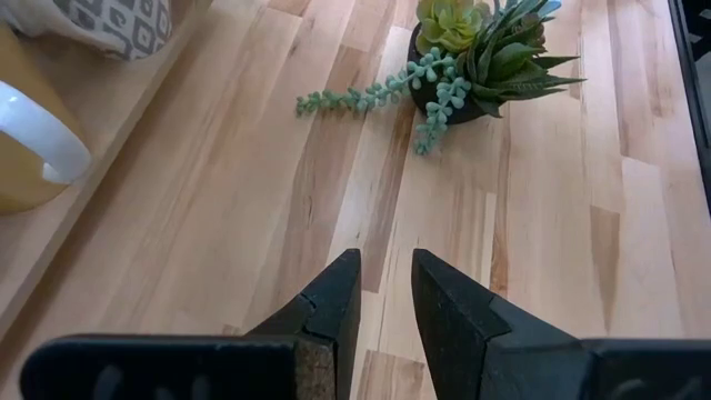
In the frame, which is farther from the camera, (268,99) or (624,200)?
(624,200)

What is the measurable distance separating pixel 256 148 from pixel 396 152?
12.1 centimetres

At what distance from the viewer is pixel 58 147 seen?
140 millimetres

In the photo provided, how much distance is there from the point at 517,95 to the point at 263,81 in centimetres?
21.4

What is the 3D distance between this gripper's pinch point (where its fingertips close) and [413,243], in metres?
0.185

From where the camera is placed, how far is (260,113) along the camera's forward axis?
0.312 m

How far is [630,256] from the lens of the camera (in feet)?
1.062

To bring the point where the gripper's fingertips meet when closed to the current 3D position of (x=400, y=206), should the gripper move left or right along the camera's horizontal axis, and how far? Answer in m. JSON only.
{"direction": "right", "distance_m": 0.026}

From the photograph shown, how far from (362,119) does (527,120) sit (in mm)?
172

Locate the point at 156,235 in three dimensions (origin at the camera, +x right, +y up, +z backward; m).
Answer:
(-0.145, -0.023, -0.258)

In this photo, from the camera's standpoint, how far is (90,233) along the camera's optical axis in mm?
250

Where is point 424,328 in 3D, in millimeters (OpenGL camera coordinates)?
(17, -32, -92)

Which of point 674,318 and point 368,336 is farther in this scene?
point 674,318

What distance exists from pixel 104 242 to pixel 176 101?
127 millimetres

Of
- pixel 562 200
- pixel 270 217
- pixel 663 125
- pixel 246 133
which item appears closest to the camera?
pixel 270 217

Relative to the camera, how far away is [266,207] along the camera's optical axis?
0.281 metres

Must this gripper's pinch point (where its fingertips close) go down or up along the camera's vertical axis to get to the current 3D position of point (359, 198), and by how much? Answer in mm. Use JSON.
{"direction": "up", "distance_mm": 23}

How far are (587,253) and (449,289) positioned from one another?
0.991 ft

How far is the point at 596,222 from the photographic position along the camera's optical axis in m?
0.331

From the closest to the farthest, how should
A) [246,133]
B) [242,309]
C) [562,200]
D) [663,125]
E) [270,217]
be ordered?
[242,309], [270,217], [246,133], [562,200], [663,125]

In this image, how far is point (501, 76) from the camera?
261mm

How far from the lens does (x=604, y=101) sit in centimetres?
39.6

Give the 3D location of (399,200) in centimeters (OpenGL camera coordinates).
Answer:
(3.5, 0.2, -30.4)

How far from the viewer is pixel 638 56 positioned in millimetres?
439

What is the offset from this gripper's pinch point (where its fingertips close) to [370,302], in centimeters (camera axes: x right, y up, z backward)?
(-0.1, -5.5, -15.7)

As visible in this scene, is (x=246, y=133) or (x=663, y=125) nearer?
(x=246, y=133)

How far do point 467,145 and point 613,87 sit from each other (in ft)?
0.711
